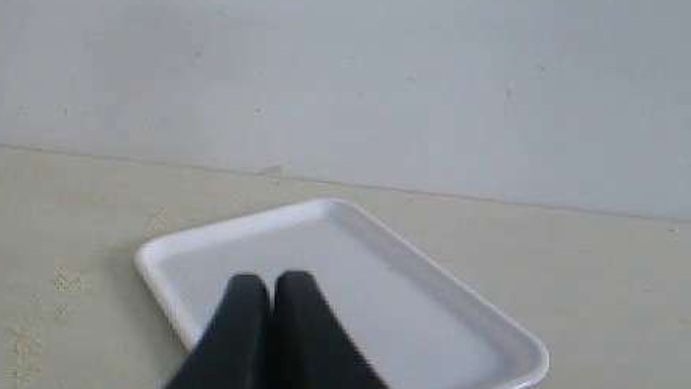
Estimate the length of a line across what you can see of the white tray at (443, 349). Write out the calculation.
Actual size ≈ 29.5 cm
Opposite edges: (154, 239), (548, 365)
Size in the image = √((548 - 154)² + (365 - 239)²) = 414 px
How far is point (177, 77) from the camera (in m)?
0.719
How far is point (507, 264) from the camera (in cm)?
58.0
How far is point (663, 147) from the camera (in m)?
0.622
